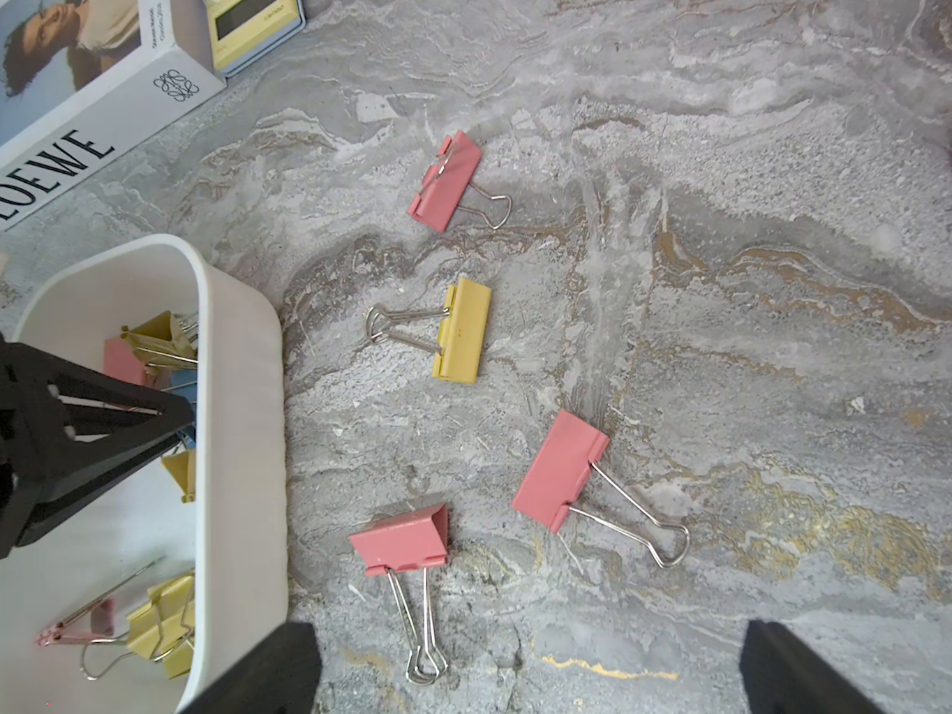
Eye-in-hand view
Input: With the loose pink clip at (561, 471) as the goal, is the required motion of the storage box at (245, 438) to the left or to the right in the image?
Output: Right.
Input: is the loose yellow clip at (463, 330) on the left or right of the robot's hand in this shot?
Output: Left.
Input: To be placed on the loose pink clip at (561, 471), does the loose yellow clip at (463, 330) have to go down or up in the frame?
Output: Down.
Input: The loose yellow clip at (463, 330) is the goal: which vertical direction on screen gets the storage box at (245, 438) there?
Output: Up.
